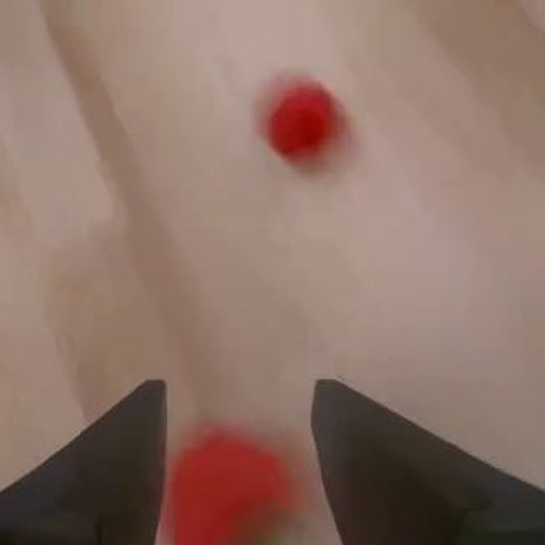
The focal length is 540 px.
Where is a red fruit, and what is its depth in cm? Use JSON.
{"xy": [231, 483], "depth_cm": 17.5}
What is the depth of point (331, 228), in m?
0.170
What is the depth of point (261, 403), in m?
0.176
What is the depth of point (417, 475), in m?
0.067
